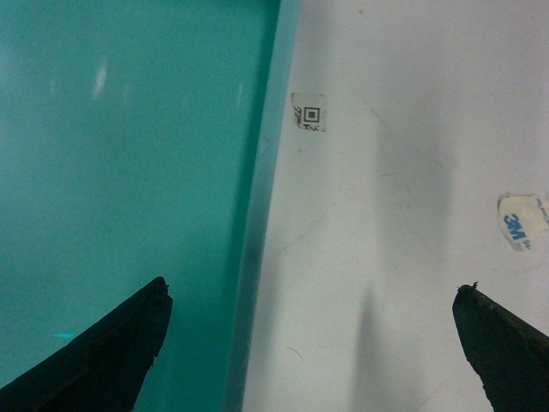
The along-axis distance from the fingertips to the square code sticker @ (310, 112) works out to 108 millimeters.
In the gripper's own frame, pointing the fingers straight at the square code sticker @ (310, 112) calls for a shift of 6 millimeters right and 24 millimeters up.
